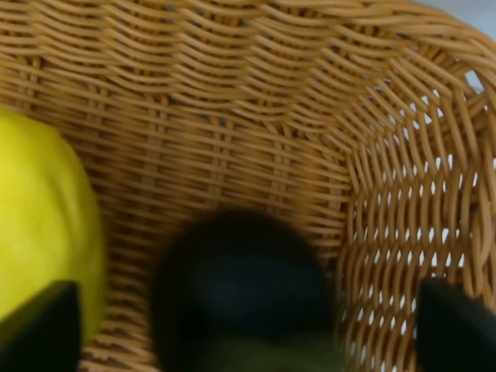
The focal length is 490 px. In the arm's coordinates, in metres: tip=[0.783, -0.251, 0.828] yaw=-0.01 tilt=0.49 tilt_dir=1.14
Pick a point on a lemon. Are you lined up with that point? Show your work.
Lemon: pixel (22, 216)
Spot straight below the gripper: (202, 265)
Gap right in the picture: about -0.055 m
Gap up in the picture: about 0.022 m
Picture right, in the arm's axes = (cos(yaw), sin(yaw)) = (cos(-0.01), sin(-0.01)) = (1.000, -0.010)
Picture up, in the arm's axes = (-sin(yaw), cos(yaw)) = (0.010, 1.000)
Move = gap right * picture right + gap up * picture up = -0.055 * (1.000, -0.010) + 0.022 * (0.010, 1.000) = (-0.055, 0.023) m
Goal = tip + move = (0.783, -0.251) + (-0.055, 0.023) = (0.728, -0.228) m
Length of the move = sqrt((-0.055)^2 + 0.023^2) = 0.060 m
Lined up (within 0.02 m)? 0.060 >= 0.02, so no
